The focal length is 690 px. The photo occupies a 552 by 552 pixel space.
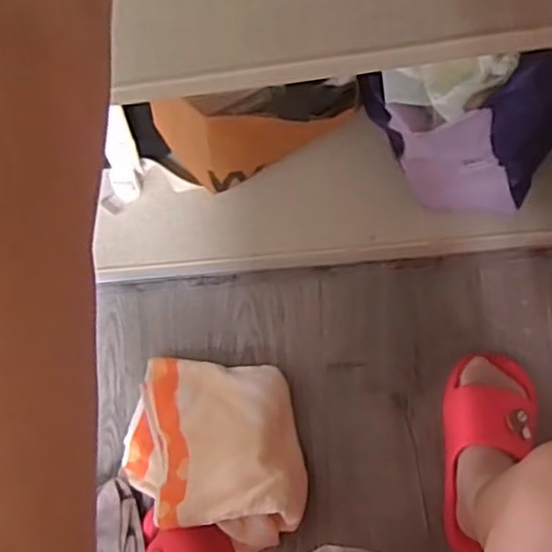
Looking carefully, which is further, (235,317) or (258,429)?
(235,317)

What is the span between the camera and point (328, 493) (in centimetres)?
83.2

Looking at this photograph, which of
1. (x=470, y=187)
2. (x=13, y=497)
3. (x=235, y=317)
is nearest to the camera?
(x=13, y=497)

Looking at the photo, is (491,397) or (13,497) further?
(491,397)

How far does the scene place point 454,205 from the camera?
753mm

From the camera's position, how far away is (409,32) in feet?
1.380

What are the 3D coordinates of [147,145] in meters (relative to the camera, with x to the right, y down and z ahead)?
(-0.148, -0.144, 0.847)

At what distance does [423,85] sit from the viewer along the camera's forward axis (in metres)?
0.632

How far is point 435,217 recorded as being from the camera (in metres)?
0.778

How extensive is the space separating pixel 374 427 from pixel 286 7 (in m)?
0.542

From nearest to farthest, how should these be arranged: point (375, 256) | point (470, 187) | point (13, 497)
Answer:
1. point (13, 497)
2. point (470, 187)
3. point (375, 256)

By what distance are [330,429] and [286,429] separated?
0.062 meters

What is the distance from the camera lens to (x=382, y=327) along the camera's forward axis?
86.8cm

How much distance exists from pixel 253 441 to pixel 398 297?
0.851 ft

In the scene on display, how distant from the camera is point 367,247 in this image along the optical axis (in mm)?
816

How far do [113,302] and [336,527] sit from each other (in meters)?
0.424

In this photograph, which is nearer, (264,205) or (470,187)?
(470,187)

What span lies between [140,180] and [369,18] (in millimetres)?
493

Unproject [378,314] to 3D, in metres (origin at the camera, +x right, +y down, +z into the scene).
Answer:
(0.132, 0.054, 0.871)

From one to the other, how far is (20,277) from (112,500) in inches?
32.14

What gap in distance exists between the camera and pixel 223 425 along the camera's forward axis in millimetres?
813

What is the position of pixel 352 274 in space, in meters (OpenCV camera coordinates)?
(0.099, 0.004, 0.883)

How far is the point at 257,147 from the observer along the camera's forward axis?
0.768 meters
